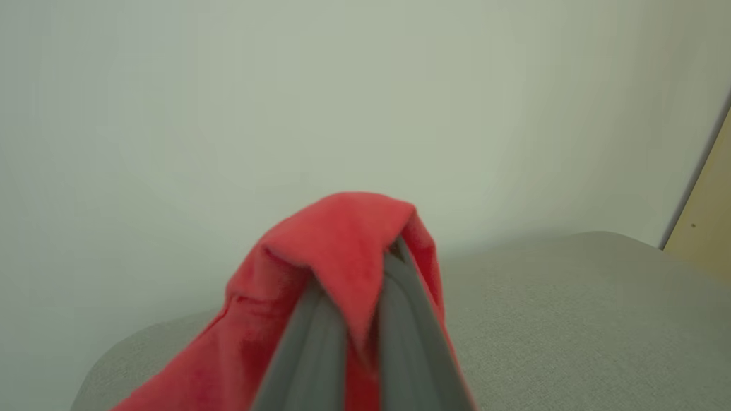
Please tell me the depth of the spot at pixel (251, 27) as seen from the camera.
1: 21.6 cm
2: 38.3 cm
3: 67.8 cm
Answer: 2
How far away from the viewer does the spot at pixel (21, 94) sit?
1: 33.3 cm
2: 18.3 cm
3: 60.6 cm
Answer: 1
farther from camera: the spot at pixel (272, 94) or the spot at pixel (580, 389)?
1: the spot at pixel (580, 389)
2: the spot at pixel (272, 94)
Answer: 2
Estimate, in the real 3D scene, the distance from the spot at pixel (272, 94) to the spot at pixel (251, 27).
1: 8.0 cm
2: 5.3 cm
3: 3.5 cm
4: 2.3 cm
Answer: 1
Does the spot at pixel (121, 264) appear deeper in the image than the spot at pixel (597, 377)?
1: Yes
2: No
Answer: 1
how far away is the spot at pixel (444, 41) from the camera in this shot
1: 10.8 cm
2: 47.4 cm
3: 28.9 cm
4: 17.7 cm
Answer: 2
